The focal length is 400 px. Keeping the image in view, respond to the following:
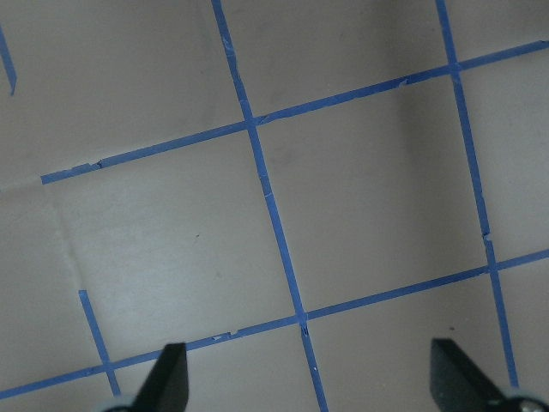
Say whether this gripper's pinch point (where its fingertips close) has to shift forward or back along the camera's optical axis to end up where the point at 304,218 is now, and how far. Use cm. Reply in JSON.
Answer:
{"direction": "forward", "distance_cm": 30.8}

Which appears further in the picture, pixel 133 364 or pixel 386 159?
pixel 133 364

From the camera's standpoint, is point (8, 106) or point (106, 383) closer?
point (8, 106)

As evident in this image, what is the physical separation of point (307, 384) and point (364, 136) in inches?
12.30

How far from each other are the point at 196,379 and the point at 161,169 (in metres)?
0.263

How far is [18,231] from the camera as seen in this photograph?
46.5 cm

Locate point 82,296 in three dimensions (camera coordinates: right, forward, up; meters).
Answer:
(-0.237, 0.476, -0.112)

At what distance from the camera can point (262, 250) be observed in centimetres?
47.2

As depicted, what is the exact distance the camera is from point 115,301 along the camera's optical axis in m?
0.478

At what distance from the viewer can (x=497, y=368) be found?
0.497 meters

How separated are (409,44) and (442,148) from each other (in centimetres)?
12.3

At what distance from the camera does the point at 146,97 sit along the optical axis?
0.447 m

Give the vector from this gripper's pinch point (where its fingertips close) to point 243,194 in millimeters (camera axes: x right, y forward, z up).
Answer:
(-53, 303, 71)

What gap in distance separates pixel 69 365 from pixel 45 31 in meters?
0.394

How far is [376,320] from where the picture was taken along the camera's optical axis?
0.486 metres

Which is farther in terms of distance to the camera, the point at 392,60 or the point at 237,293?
the point at 237,293

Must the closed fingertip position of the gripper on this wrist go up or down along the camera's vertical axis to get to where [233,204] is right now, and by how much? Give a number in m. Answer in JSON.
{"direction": "up", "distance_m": 0.059}

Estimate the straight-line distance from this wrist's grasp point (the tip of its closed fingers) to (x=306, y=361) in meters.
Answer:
0.360

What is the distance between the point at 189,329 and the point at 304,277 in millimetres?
155

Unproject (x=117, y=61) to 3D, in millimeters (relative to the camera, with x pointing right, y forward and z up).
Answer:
(-180, 441, 158)

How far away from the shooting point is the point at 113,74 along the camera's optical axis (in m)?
0.443

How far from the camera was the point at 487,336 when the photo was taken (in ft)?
1.610

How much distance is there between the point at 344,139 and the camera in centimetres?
45.6

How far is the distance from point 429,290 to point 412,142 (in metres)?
0.180

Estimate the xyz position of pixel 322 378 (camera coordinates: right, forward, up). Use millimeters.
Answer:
(53, 495, -218)
